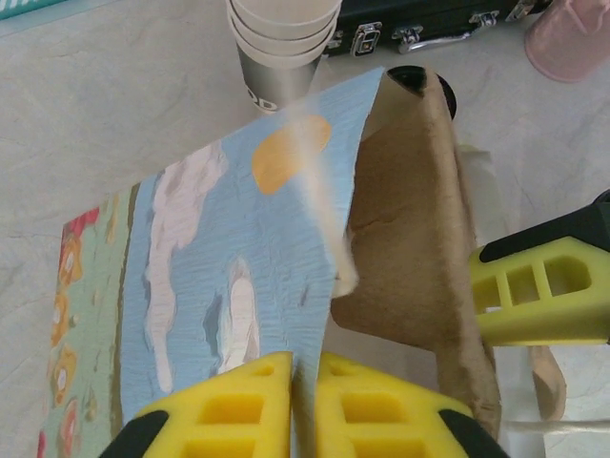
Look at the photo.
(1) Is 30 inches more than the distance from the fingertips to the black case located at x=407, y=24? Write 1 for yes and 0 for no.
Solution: 1
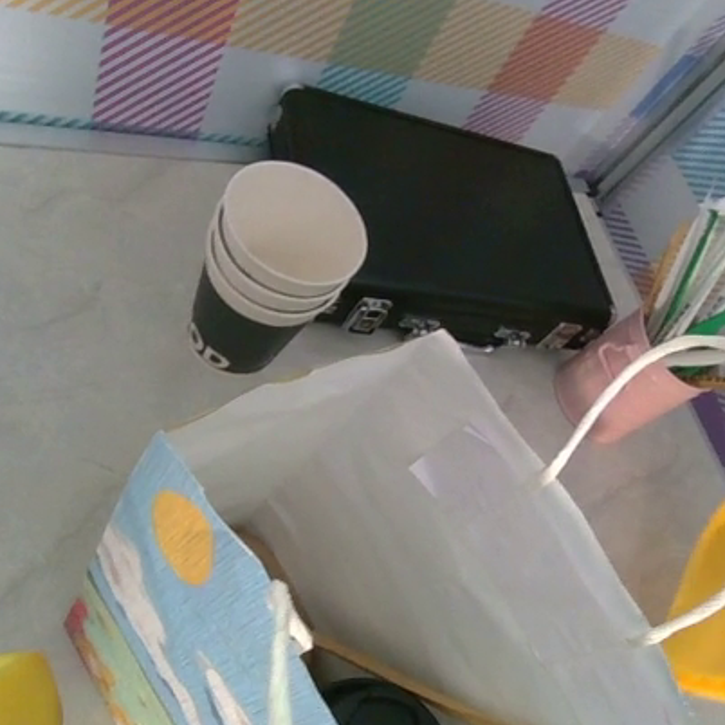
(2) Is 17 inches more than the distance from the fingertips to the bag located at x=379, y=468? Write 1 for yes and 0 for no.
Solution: 1
